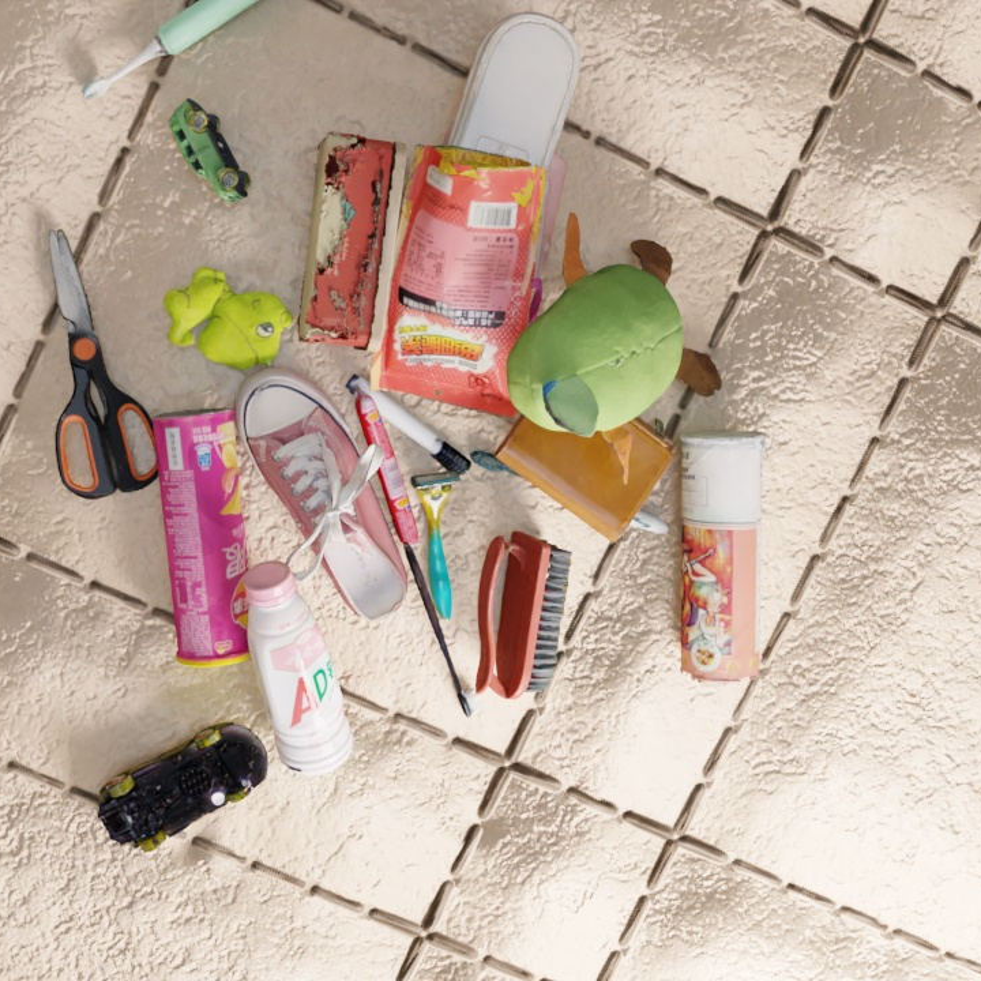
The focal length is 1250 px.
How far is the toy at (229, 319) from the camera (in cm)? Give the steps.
Edge pixels: (165, 294), (279, 345)
Actual span across the view ≈ 10.5 cm
Span in pixels = √((279 − 165)² + (345 − 294)²) = 125 px
Distance from the camera = focal length × actual span ÷ span in pixels = 1250 × 10.5 ÷ 125 = 105.0 cm
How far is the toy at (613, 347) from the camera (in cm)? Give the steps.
Edge pixels: (654, 241), (572, 435)
Actual span across the view ≈ 17.2 cm
Span in pixels = √((654 − 572)² + (435 − 241)²) = 211 px
Distance from the camera = focal length × actual span ÷ span in pixels = 1250 × 17.2 ÷ 211 = 101.9 cm
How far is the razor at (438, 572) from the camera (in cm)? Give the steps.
Edge pixels: (447, 471), (440, 616)
Actual span across the view ≈ 12.7 cm
Span in pixels = √((447 − 440)² + (616 − 471)²) = 145 px
Distance from the camera = focal length × actual span ÷ span in pixels = 1250 × 12.7 ÷ 145 = 109.5 cm
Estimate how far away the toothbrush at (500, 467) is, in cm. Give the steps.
Edge pixels: (471, 459), (667, 530)
Actual span across the view ≈ 18.4 cm
Span in pixels = √((667 − 471)² + (530 − 459)²) = 208 px
Distance from the camera = focal length × actual span ÷ span in pixels = 1250 × 18.4 ÷ 208 = 110.6 cm
